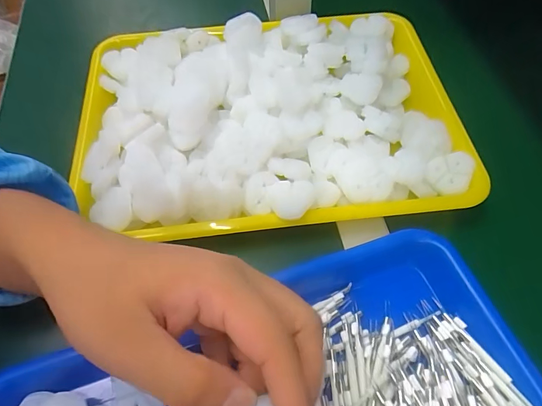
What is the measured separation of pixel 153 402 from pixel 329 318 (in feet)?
0.414

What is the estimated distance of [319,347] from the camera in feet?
0.597

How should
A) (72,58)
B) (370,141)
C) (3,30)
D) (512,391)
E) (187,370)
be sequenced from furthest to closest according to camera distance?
(3,30) > (72,58) > (370,141) > (512,391) > (187,370)

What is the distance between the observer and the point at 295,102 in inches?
12.47

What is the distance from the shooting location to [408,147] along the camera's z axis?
12.20 inches

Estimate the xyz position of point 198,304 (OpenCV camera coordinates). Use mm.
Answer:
(-31, 44, 159)

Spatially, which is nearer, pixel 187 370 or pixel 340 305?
pixel 187 370

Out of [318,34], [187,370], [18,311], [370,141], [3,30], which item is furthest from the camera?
[3,30]

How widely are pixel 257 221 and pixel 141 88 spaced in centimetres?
18.0

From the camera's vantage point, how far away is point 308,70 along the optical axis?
347 mm

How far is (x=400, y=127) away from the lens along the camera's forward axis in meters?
0.328

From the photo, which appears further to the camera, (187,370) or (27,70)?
(27,70)

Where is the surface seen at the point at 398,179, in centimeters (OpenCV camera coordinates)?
(10.1, -1.8, 29.5)

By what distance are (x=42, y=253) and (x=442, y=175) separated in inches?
11.24

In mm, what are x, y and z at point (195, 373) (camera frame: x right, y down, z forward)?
(-30, 69, 148)

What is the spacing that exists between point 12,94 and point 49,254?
2.045 feet

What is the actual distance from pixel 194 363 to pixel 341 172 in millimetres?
197

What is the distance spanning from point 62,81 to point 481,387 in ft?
2.334

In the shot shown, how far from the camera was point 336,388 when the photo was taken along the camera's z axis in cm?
22.2

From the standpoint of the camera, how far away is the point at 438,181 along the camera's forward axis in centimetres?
30.7

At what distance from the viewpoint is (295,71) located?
0.331 m

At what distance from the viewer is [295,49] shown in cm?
36.0

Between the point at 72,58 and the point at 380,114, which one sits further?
the point at 72,58
